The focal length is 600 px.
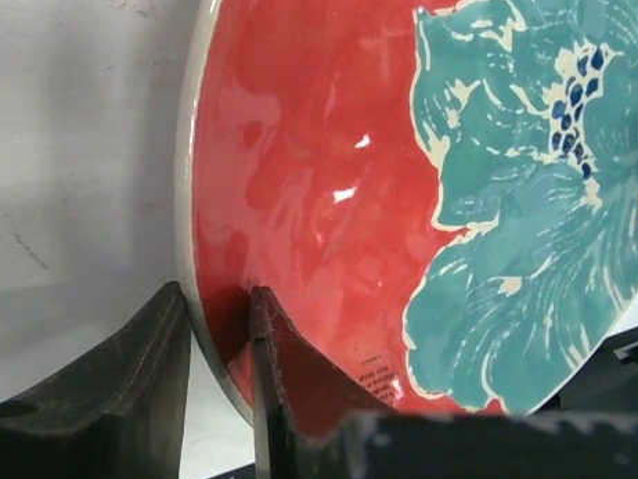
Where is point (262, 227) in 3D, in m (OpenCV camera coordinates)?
(-0.015, -0.003, 0.151)

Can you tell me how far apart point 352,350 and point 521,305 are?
0.240ft

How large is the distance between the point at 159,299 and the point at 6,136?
0.159 ft

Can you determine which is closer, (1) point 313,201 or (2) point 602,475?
(2) point 602,475

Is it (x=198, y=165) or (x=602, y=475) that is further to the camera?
(x=198, y=165)

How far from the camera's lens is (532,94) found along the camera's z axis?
0.198 m

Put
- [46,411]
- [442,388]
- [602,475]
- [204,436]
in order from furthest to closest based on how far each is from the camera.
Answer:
[442,388] > [204,436] > [46,411] > [602,475]

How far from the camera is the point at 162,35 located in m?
0.134

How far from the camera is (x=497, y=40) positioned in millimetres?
182

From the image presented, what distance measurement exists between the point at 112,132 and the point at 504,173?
128mm

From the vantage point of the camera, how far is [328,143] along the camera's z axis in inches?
6.28

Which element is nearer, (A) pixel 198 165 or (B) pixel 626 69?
(A) pixel 198 165

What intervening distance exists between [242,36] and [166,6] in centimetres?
2.0

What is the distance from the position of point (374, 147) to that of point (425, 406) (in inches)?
3.64

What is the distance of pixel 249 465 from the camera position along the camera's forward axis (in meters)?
0.202

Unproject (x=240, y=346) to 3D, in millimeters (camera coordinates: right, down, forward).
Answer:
(-20, 27, 149)

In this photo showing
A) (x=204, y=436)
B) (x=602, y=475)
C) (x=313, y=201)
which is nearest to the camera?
(x=602, y=475)

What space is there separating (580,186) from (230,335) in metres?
0.146

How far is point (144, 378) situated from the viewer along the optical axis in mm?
84

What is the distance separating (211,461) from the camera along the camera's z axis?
0.190 m

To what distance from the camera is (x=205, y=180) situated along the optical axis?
13.3 cm

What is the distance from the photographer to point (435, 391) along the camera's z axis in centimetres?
21.0

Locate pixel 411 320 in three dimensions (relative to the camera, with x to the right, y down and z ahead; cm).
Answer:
(2.9, 2.6, 20.0)
